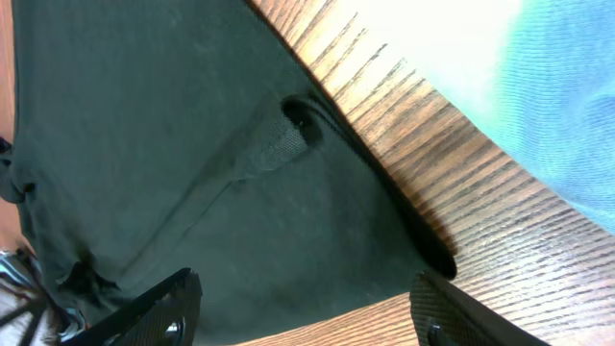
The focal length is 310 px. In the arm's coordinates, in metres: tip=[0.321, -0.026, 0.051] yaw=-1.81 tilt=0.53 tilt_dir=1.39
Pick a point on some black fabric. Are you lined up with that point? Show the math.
Black fabric: pixel (184, 164)
Going straight down, the gripper lands at: (372, 197)
Error right in the picture ≈ -0.133 m
Error up in the picture ≈ -0.017 m (measured parallel to the ground, though from here the point appears above the landing spot)
Picture right, in the arm's axes = (cos(yaw), sin(yaw)) = (cos(-1.81), sin(-1.81)) = (-0.237, -0.972)
Picture up, in the arm's axes = (-sin(yaw), cos(yaw)) = (0.972, -0.237)
Move = error right × picture right + error up × picture up = -0.133 × (-0.237, -0.972) + (-0.017) × (0.972, -0.237) = (0.015, 0.133) m
Goal = tip + move = (0.321, -0.026) + (0.015, 0.133) = (0.336, 0.107) m
Length of the move = √(0.015² + 0.133²) = 0.134 m
Lined up (within 0.02 m)? 0.134 ≥ 0.02, so no
